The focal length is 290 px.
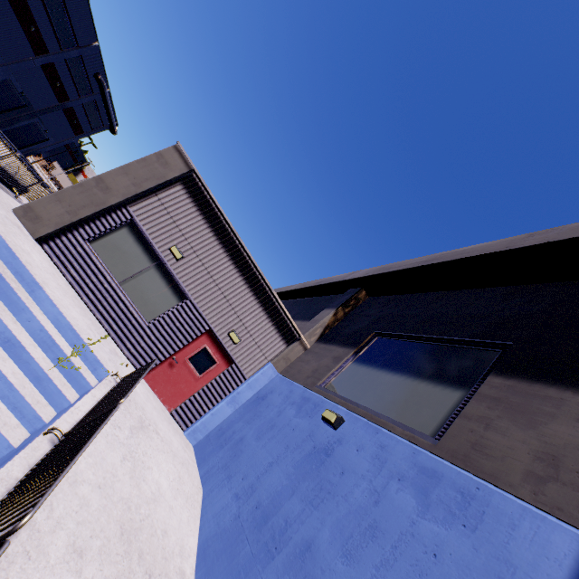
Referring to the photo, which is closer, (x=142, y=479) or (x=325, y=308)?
(x=142, y=479)

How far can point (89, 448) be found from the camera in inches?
177

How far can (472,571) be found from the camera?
307 centimetres

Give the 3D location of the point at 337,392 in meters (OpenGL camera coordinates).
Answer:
(1.27, -2.69, -7.59)

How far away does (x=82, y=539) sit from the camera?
3.56 meters

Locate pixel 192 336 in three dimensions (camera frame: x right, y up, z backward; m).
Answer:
(-3.22, -1.54, -9.58)

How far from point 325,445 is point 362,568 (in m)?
2.31

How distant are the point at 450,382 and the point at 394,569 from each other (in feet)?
11.0

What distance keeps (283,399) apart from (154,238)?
256 inches

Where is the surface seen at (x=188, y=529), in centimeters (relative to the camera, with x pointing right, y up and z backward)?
(-192, -457, -551)

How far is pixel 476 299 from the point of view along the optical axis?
758cm

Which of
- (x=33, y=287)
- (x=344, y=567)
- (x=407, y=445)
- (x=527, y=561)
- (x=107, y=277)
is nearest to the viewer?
(x=527, y=561)

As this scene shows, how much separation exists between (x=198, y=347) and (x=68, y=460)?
22.0 feet

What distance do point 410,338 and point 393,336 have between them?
2.20 ft

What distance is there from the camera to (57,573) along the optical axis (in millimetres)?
3092

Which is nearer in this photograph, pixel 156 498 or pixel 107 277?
pixel 156 498

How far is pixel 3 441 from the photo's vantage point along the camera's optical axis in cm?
404

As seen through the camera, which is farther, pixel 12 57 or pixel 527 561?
pixel 12 57

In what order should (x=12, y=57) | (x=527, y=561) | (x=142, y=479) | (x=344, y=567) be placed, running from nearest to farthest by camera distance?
(x=527, y=561), (x=344, y=567), (x=142, y=479), (x=12, y=57)

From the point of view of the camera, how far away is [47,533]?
10.6ft

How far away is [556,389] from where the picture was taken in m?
4.29

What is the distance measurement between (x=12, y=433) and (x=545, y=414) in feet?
25.0

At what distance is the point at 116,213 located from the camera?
353 inches
